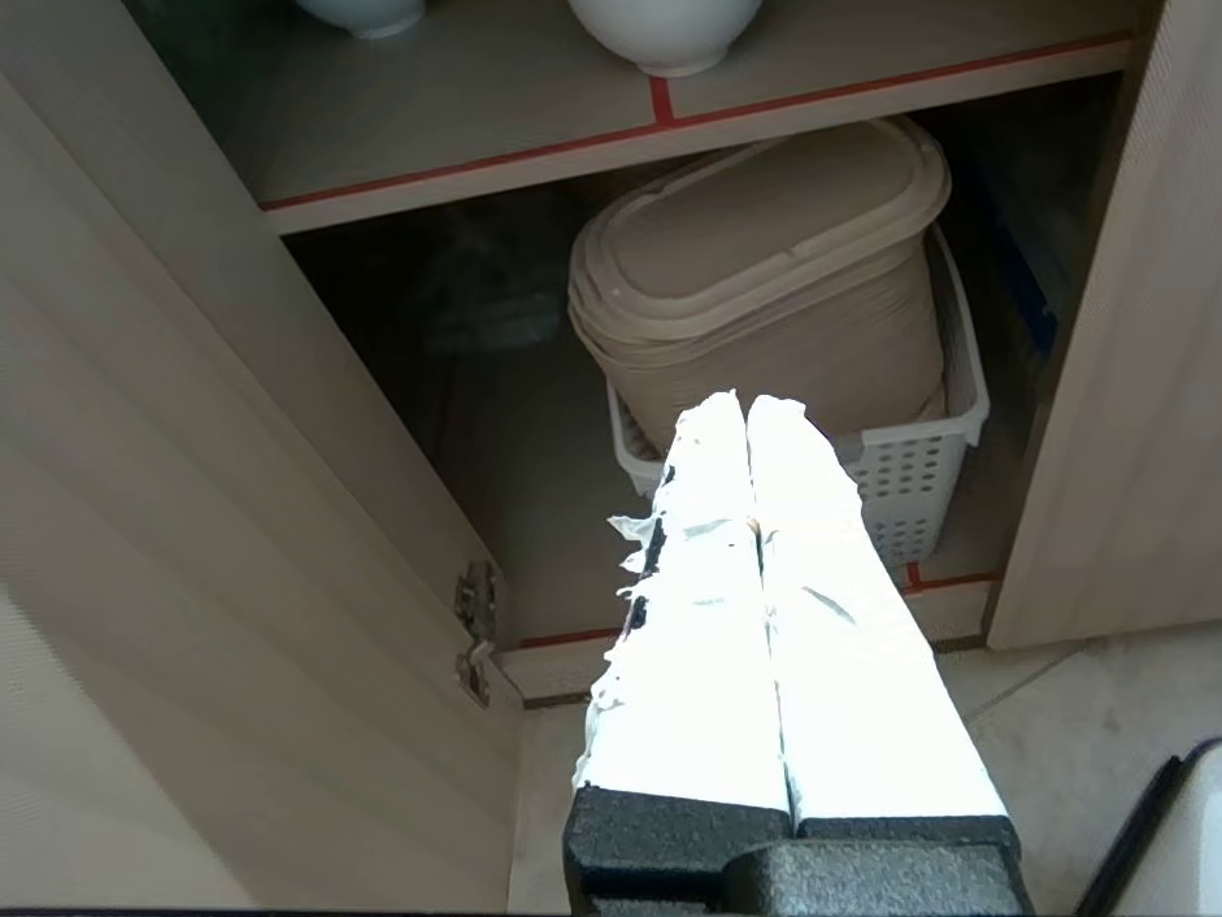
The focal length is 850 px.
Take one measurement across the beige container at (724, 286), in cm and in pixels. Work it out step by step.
True size ≈ 23.7 cm
Opposite edges: (570, 298), (928, 272)
Apparent size = sqrt((928 - 570)^2 + (298 - 272)^2) = 359 px
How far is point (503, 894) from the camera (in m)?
0.67
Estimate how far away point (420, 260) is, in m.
1.00
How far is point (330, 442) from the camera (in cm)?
49.9
